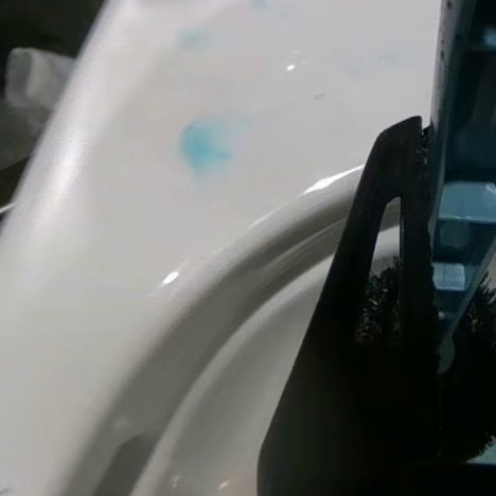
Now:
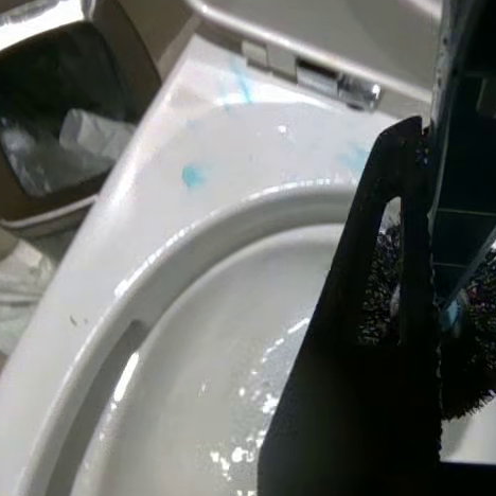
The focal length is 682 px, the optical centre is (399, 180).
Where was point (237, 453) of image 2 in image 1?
out of view
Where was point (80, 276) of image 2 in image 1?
out of view
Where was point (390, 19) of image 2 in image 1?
out of view
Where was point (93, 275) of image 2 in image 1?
[14, 384]
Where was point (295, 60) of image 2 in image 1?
out of view
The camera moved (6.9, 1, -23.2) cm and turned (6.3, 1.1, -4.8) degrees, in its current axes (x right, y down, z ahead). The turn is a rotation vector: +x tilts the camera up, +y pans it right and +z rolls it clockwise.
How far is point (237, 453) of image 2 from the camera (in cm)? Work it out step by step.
Match in image 1: out of view, so can't triangulate
Depth by eye ~ 50.2 cm
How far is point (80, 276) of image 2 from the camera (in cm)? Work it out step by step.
Match in image 1: out of view, so can't triangulate
Depth by eye ~ 41.0 cm
